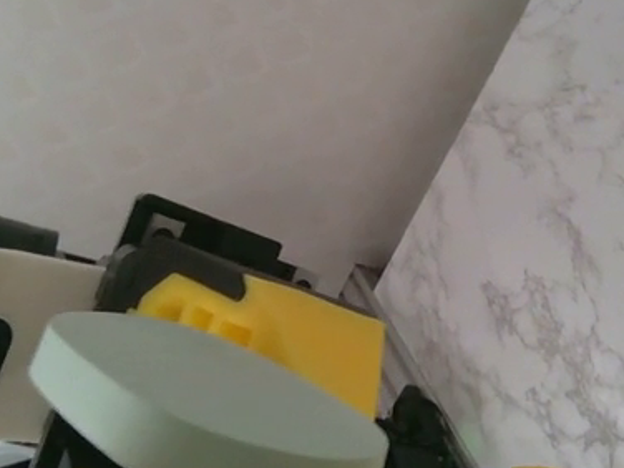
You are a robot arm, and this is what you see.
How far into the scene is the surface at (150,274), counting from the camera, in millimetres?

I'd estimate 158 mm.

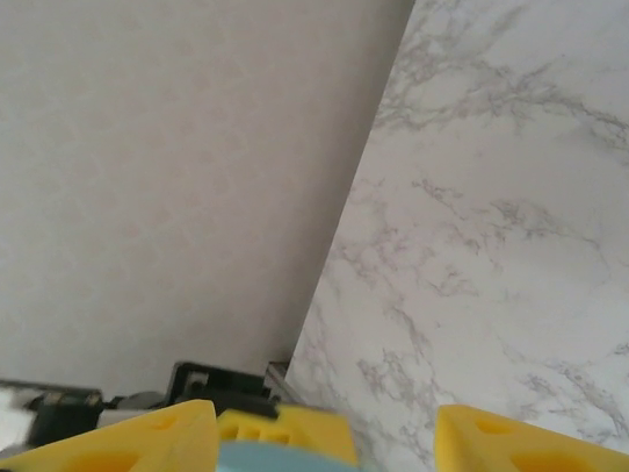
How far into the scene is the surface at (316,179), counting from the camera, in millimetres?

I'd estimate 799 mm.

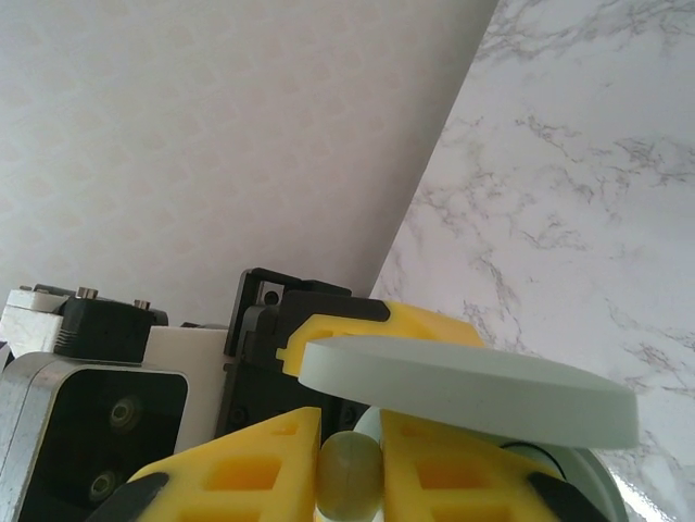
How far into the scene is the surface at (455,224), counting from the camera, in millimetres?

I'd estimate 577 mm.

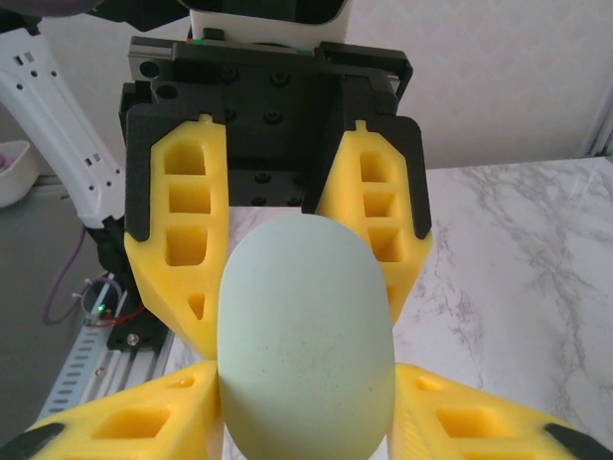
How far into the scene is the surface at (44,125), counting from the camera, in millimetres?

I'd estimate 386 mm.

